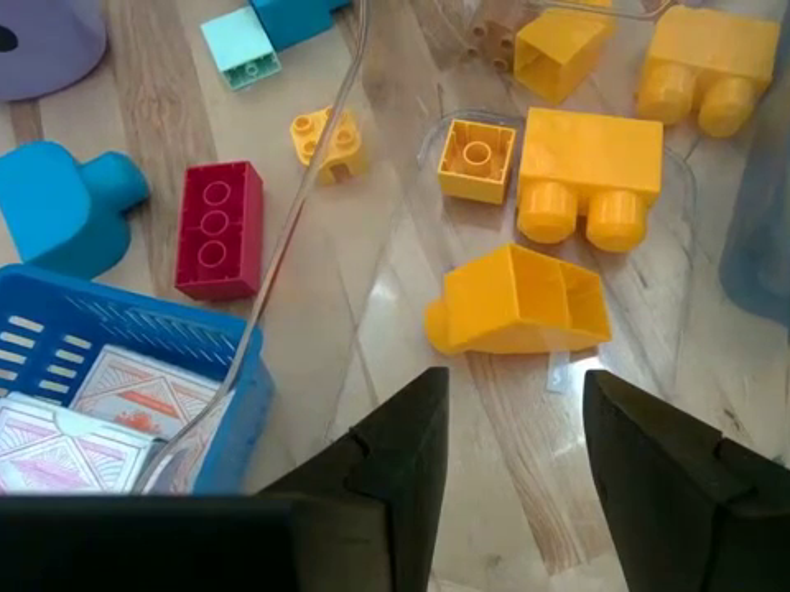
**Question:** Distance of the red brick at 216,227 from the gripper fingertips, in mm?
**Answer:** 207

